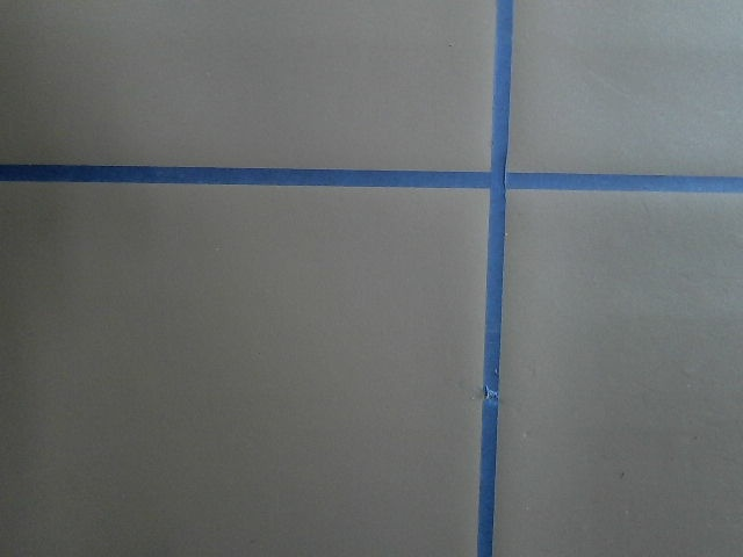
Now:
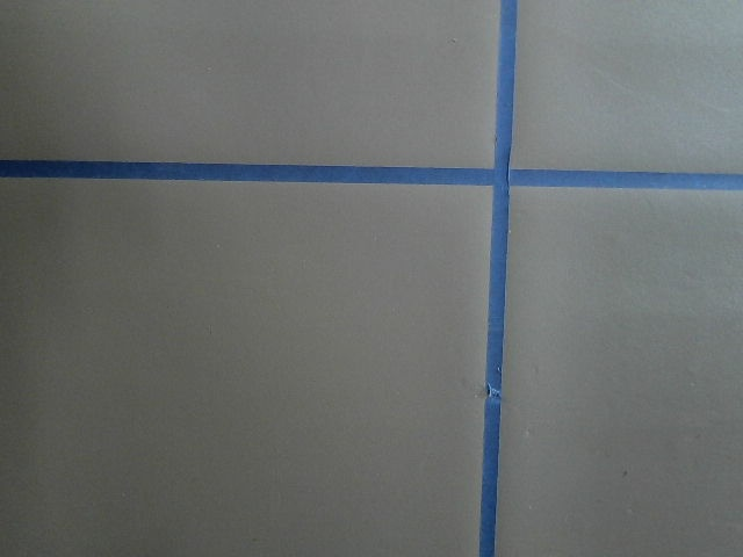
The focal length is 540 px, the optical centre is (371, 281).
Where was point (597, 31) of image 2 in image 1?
[592, 35]
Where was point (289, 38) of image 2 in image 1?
[287, 43]
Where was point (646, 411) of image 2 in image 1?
[642, 412]
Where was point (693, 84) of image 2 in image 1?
[688, 87]
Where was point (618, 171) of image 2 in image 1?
[614, 173]
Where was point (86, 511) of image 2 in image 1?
[86, 513]
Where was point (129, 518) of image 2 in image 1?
[128, 520]
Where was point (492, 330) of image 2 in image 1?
[490, 332]
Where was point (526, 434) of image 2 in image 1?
[523, 436]
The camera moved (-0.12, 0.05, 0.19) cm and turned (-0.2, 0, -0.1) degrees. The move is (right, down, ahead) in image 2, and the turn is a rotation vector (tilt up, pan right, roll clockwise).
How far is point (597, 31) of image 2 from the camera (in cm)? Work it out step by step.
In image 1: (592, 35)
Lens distortion: small
With the camera's turn undone = (592, 35) rotated by (0.2, 0, 0.1) degrees = (593, 33)
Shift in x = 593 − 597 = -4 px, too small to triangulate
Depth by eye ≈ 32.2 cm
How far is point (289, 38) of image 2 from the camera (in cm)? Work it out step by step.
In image 1: (287, 43)
Lens distortion: small
With the camera's turn undone = (287, 43) rotated by (0.2, 0, 0.1) degrees = (287, 41)
Shift in y = 41 − 38 = 3 px, too small to triangulate
Depth by eye ≈ 31.7 cm
